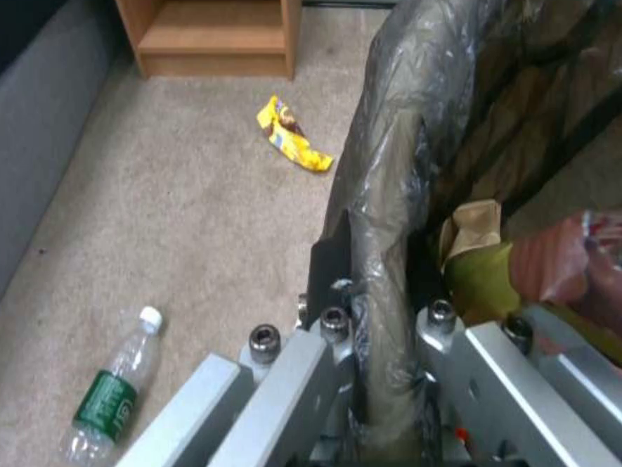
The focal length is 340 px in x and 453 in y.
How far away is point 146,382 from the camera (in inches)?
20.30

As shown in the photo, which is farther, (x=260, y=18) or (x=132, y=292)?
(x=260, y=18)

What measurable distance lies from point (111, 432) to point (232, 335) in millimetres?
183

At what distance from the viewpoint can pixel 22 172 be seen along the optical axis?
2.028ft

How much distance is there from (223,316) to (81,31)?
0.626 meters

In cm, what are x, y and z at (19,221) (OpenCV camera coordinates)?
(-51.7, -1.6, 61.8)

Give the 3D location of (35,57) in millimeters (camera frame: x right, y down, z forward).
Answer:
(-506, -243, 641)

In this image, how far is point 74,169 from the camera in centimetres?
74.4

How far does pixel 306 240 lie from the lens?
631 mm

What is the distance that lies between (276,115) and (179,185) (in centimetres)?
23.4

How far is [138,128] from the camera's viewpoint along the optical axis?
2.671 feet

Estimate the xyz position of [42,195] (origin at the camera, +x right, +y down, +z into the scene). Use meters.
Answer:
(-0.518, -0.055, 0.672)

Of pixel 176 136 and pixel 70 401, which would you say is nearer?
pixel 70 401

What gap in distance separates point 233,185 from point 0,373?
1.415 feet

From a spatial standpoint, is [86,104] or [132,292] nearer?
[132,292]

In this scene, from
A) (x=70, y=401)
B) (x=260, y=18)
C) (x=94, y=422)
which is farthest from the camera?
(x=260, y=18)

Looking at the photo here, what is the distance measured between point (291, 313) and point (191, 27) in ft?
2.207

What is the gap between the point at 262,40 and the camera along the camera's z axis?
0.864 meters

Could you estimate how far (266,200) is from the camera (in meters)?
0.694

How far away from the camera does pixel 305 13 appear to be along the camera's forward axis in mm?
1070

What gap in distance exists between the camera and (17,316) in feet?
1.867

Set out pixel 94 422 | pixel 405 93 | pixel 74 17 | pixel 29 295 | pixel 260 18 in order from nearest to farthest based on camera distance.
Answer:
pixel 405 93 → pixel 94 422 → pixel 29 295 → pixel 74 17 → pixel 260 18

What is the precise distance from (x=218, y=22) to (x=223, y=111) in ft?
0.692
